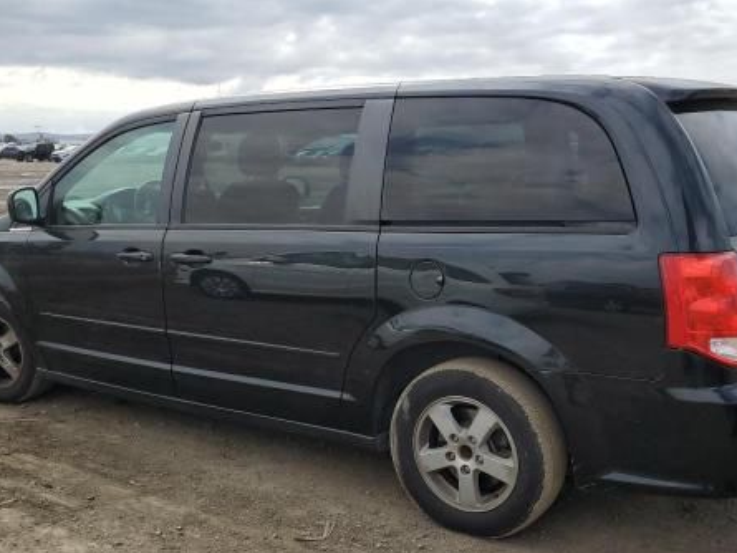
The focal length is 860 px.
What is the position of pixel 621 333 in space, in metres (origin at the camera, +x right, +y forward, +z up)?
(0.89, 3.02, -0.20)

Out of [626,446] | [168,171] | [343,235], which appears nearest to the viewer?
[626,446]

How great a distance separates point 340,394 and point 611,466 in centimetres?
120

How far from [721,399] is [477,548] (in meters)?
1.12

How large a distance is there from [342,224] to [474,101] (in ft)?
2.47

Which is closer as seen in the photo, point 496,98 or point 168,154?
point 496,98

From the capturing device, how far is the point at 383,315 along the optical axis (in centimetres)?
354

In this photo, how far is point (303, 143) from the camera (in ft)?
12.8

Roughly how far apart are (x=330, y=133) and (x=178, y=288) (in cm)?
107

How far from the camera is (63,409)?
510 centimetres

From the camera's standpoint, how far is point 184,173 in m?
4.27

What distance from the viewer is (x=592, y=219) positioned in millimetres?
3124

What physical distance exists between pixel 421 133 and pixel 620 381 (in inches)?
51.2

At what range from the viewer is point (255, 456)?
438 centimetres

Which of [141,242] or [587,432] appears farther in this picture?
[141,242]

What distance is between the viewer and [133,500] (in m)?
3.85

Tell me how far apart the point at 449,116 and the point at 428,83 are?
0.25 metres

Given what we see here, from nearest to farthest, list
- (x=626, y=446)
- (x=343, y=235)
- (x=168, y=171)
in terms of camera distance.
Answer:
(x=626, y=446) < (x=343, y=235) < (x=168, y=171)

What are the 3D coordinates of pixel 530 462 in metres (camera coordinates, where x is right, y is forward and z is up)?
(0.61, 3.22, -0.70)

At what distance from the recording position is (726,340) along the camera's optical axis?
114 inches

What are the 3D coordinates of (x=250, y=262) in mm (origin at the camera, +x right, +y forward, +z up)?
(-528, 3910, 62)

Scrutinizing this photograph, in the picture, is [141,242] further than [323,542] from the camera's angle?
Yes

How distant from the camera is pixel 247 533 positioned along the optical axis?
3536 millimetres
